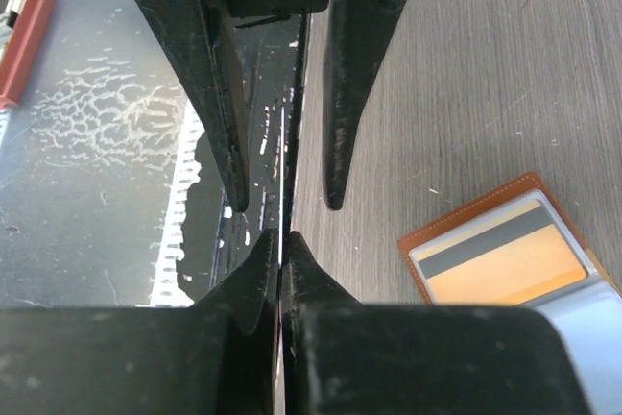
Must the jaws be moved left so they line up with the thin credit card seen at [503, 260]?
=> No
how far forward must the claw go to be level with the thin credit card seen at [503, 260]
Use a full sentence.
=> The thin credit card seen at [503, 260] lies ahead of the gripper tips, along the gripper axis, by 0.051 m.
